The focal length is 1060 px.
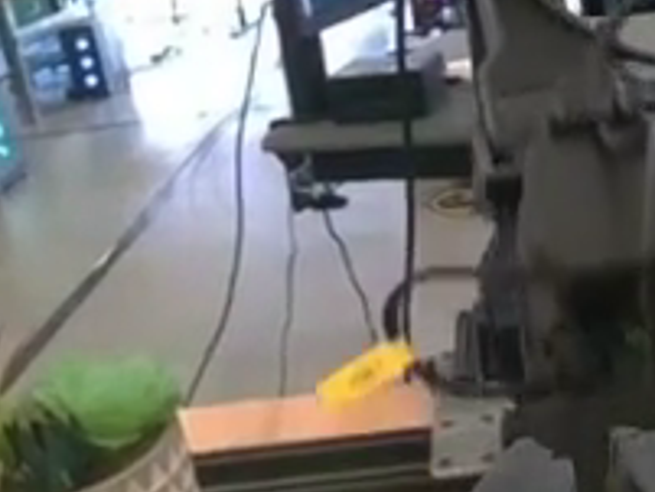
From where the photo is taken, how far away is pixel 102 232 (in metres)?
4.257

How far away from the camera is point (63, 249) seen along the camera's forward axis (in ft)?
13.679

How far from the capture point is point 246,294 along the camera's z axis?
3.357 meters

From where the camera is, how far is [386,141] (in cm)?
111.7

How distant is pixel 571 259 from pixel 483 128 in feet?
0.426

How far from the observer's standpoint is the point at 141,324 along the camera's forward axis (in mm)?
3331

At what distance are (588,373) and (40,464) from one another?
32.3 cm

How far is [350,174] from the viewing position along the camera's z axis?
3.795ft

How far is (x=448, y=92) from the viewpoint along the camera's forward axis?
46.35 inches

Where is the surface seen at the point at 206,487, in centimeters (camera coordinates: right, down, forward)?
(-8.2, 17.1, 76.3)

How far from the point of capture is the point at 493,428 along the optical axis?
75.2 centimetres

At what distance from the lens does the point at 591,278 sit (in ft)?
1.172

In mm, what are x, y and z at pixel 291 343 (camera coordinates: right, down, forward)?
(-88, 270, 2952)

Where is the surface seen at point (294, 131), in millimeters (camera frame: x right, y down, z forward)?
(-31, -126, 1195)

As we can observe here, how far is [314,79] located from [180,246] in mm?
2838

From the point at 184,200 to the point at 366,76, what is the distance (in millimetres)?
3373
